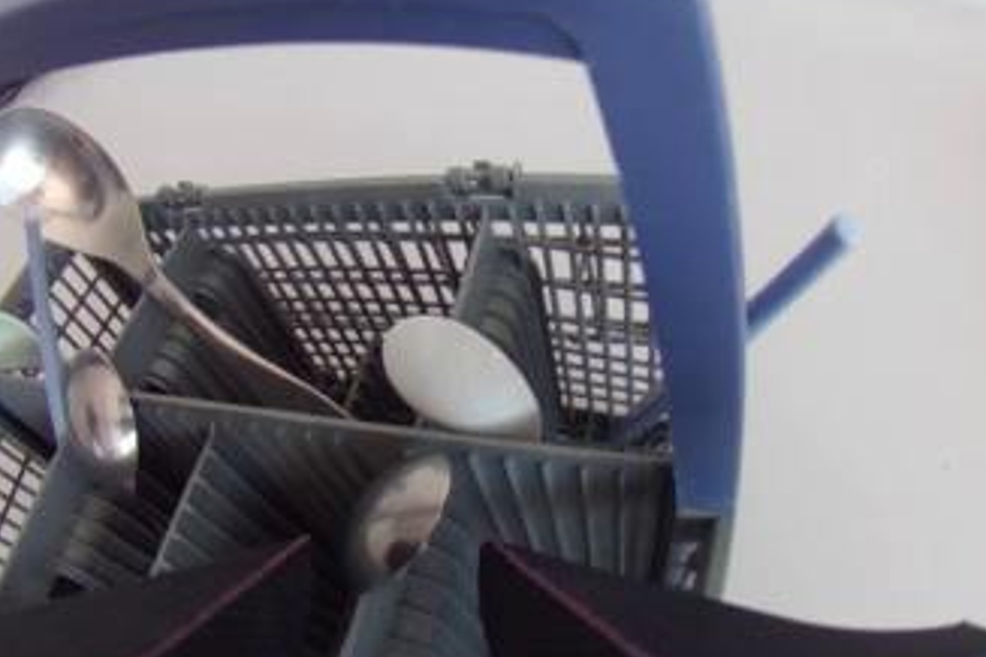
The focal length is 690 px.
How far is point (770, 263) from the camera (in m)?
0.267
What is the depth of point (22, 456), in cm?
20.4
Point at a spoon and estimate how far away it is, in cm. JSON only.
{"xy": [453, 375], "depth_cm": 12.7}
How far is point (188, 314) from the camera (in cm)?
18.7
